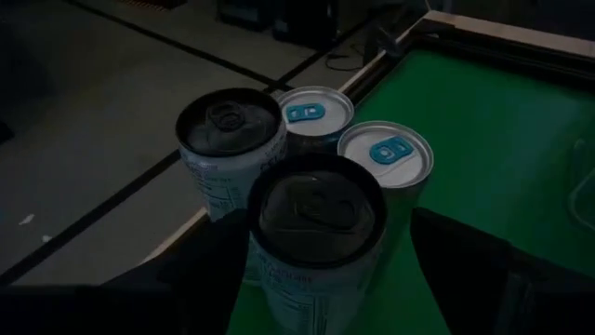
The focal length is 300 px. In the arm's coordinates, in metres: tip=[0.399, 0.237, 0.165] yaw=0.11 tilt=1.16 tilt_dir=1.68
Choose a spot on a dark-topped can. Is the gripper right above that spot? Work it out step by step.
Dark-topped can: at (314, 223)
Where the gripper would land: (326, 232)
Gap right in the image: about -0.004 m
Gap up in the image: about 0.003 m
Image right, in the arm's axes = (cos(yaw), sin(yaw)) = (cos(0.11), sin(0.11)) = (0.994, 0.110)
Image up, in the arm's axes = (-sin(yaw), cos(yaw)) = (-0.110, 0.994)
Move = gap right * image right + gap up * image up = -0.004 * (0.994, 0.110) + 0.003 * (-0.110, 0.994) = (-0.004, 0.003) m
Target = tip + move = (0.399, 0.237) + (-0.004, 0.003) = (0.395, 0.240) m
Length of the move = sqrt((-0.004)^2 + 0.003^2) = 0.005 m
Lined up (within 0.02 m)? 0.005 < 0.02, so yes
